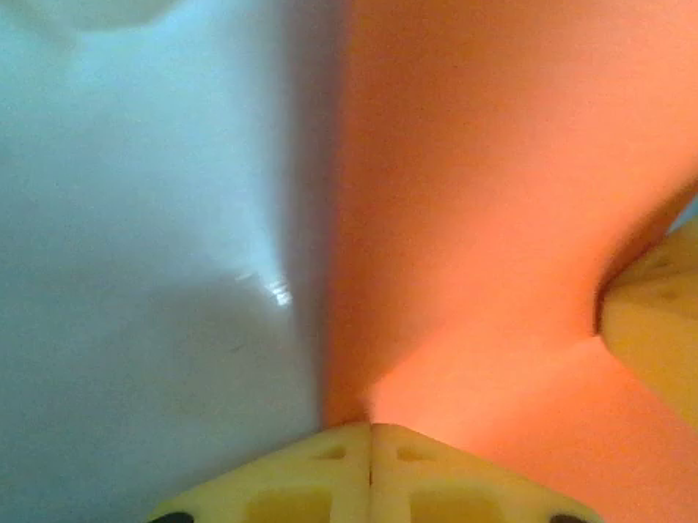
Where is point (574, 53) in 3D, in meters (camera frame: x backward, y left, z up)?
(-0.099, -0.040, 0.037)

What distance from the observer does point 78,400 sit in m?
0.066

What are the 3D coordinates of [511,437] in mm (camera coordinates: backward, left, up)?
(-123, -35, -38)

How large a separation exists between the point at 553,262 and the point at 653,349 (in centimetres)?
2.9

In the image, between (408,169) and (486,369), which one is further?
(486,369)

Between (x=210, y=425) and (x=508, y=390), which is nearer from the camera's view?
(x=210, y=425)

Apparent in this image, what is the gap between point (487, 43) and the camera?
3.41 inches

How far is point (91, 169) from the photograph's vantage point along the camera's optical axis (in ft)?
0.195

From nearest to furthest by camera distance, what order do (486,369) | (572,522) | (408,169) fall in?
(572,522)
(408,169)
(486,369)

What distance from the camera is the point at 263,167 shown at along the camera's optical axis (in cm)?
7.1

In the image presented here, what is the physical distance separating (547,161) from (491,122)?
0.018 meters

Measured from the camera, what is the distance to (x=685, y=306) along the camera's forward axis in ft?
0.360

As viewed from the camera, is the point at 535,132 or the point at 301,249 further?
the point at 535,132

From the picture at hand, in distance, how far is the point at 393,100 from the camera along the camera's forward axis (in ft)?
0.260

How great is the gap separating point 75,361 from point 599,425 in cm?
13.0

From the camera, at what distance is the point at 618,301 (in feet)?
0.402

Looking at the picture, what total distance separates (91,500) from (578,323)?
0.328 ft

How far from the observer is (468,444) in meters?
0.115

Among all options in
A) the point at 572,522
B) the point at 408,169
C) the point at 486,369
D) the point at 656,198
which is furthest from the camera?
the point at 656,198

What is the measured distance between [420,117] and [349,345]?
0.035m

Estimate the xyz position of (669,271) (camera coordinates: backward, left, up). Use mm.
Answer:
(-120, -68, -2)

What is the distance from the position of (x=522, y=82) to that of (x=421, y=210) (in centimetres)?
2.9

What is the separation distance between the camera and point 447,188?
0.090 meters
